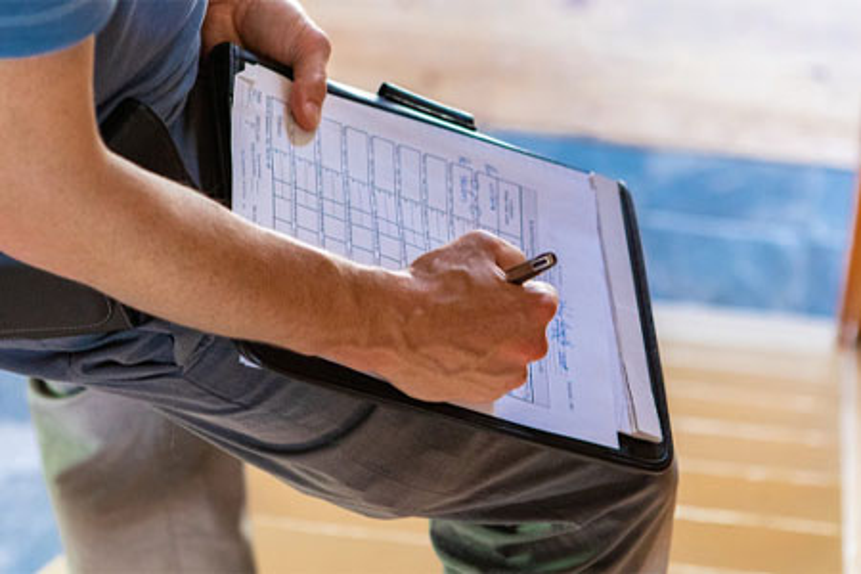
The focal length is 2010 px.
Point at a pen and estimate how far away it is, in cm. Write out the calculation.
Location: (530, 268)
Opposite edges: (506, 280), (555, 257)
Size in the image = √((555 − 506)² + (280 − 257)²) = 54 px
Actual size ≈ 3.1 cm
Depth = focal length × actual size / size in the image = 2010 × 3.1 / 54 = 115.4 cm
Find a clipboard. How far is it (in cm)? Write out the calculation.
Location: (387, 393)
Opposite edges: (207, 64), (670, 442)
Size in the image = √((670 − 207)² + (442 − 64)²) = 598 px
Actual size ≈ 35.4 cm
Depth = focal length × actual size / size in the image = 2010 × 35.4 / 598 = 119.0 cm
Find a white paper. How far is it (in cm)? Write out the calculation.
Location: (427, 211)
Opposite edges: (236, 88), (615, 349)
Size in the image = √((615 − 236)² + (349 − 88)²) = 460 px
Actual size ≈ 27.9 cm
Depth = focal length × actual size / size in the image = 2010 × 27.9 / 460 = 121.9 cm
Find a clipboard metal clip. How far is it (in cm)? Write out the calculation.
Location: (427, 106)
Opposite edges: (379, 88), (475, 125)
Size in the image = √((475 − 379)² + (125 − 88)²) = 103 px
Actual size ≈ 6.6 cm
Depth = focal length × actual size / size in the image = 2010 × 6.6 / 103 = 128.8 cm
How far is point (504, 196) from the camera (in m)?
1.265
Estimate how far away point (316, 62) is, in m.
1.244
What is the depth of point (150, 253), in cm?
104.7
